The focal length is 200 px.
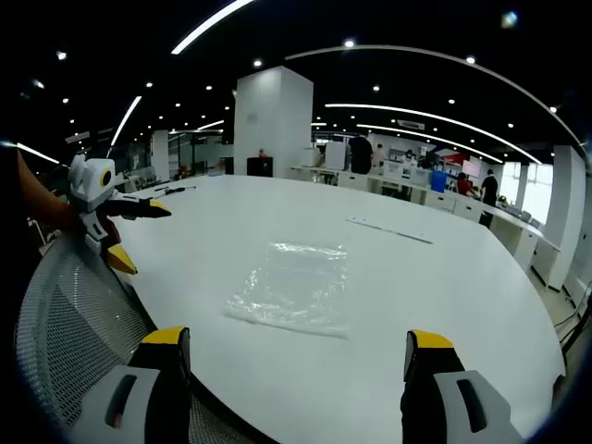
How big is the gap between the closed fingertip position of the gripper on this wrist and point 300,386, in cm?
10.1

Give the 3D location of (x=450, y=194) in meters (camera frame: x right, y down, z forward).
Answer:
(1.837, -0.513, 1.777)

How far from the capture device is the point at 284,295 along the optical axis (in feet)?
0.95

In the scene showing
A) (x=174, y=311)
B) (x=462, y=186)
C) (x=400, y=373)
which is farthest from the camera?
(x=462, y=186)

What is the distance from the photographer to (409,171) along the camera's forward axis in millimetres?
1958

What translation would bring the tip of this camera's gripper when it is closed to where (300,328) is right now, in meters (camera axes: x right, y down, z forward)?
(-0.007, 0.062, 0.105)

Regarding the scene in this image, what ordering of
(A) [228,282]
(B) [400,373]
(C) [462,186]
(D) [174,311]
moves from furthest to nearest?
1. (C) [462,186]
2. (A) [228,282]
3. (D) [174,311]
4. (B) [400,373]

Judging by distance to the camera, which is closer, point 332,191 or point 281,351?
point 281,351

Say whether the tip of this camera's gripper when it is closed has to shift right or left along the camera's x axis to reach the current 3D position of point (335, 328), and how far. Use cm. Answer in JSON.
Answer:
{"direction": "right", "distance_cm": 3.9}

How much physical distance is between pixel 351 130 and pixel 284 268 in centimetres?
538.8

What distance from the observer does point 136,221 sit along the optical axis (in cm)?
54.9

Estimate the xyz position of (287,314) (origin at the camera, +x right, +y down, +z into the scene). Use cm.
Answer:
(-1.3, 10.6, 25.4)

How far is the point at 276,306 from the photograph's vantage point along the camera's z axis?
0.27m

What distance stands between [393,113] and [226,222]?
509.3 cm

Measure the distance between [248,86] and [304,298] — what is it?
10.121ft

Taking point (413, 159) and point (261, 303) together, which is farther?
point (413, 159)

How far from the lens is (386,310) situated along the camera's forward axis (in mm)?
261

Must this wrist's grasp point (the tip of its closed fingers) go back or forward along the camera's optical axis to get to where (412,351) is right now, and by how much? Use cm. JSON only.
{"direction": "back", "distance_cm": 5.5}

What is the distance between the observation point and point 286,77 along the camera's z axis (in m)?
2.02

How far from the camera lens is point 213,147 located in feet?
15.80

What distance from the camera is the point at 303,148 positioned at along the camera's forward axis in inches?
100.33

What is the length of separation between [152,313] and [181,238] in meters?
0.27

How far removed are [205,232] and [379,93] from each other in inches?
169.41

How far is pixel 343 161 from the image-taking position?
2.16 m

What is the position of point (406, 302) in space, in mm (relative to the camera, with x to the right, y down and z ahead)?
(180, 108, 273)

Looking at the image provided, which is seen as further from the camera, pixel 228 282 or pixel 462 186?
pixel 462 186

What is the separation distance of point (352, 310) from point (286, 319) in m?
0.10
